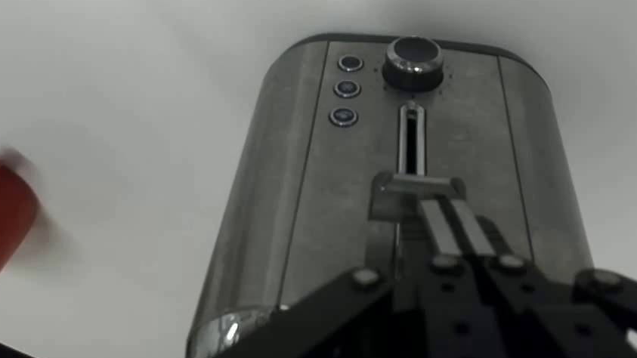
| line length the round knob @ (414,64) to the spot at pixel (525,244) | 91 mm |
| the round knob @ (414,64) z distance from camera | 233 mm |
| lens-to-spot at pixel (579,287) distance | 120 mm |
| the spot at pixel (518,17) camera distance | 270 mm |
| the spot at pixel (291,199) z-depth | 195 mm |
